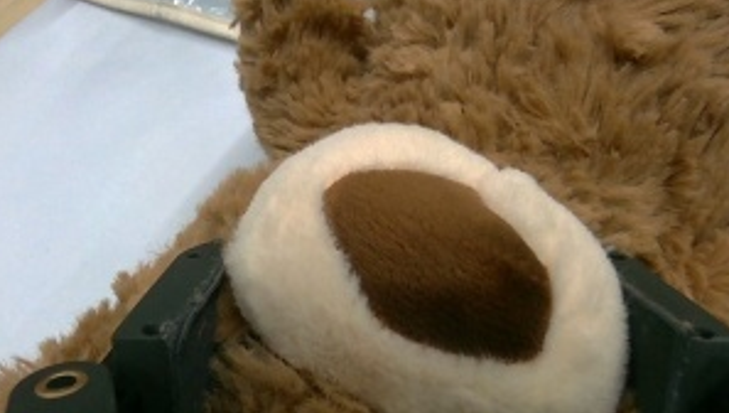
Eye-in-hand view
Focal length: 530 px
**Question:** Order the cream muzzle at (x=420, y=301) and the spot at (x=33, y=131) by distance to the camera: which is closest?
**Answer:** cream muzzle at (x=420, y=301)

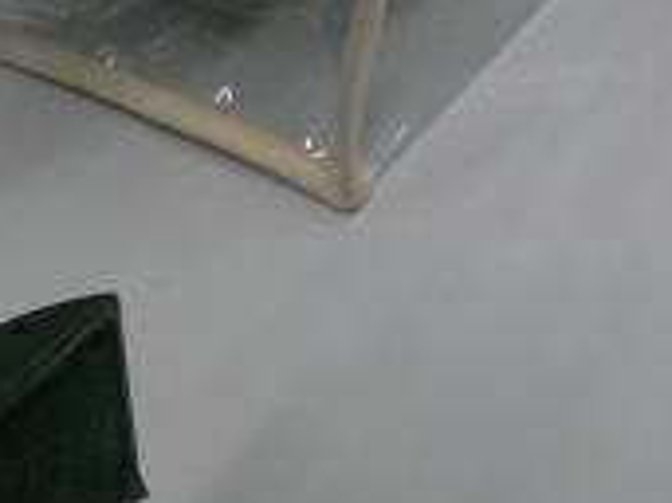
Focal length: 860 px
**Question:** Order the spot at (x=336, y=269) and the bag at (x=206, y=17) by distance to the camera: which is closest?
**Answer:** spot at (x=336, y=269)

